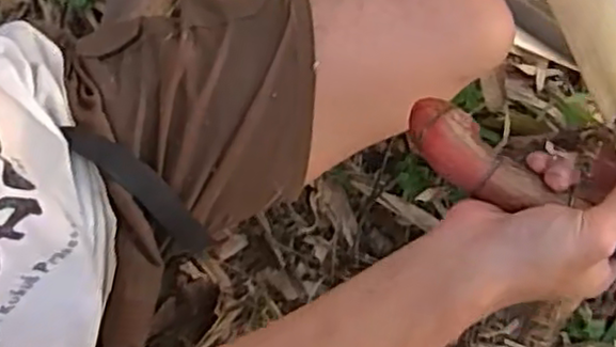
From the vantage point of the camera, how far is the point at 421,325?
0.371 meters

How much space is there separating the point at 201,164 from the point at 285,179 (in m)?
0.067

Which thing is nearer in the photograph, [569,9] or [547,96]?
[569,9]

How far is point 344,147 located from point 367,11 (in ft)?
0.367

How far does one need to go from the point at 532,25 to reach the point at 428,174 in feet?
0.843

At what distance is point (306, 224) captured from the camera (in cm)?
82.4

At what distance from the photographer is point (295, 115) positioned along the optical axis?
0.544 metres

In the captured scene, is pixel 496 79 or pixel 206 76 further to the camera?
pixel 496 79

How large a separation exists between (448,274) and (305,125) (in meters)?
0.209

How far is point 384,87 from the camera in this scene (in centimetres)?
53.2

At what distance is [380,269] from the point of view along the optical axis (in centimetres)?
39.5

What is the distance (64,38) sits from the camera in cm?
58.4

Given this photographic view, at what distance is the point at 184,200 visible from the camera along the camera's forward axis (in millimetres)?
561

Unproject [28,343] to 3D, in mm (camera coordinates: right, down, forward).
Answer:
(-160, 97, 448)

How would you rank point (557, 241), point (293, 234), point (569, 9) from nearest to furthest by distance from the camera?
point (569, 9) < point (557, 241) < point (293, 234)

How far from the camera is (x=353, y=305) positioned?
385 millimetres

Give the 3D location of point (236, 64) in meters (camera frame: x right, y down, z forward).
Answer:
(-0.052, -0.081, 0.538)

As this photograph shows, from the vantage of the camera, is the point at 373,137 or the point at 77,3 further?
the point at 77,3

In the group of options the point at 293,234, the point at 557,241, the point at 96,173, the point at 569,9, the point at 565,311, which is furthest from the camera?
the point at 293,234

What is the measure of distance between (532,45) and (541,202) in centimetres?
54.3

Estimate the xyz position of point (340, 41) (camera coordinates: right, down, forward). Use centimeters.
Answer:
(2.5, -9.9, 53.2)

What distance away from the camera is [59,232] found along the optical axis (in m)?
0.415

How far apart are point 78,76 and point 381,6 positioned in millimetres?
231
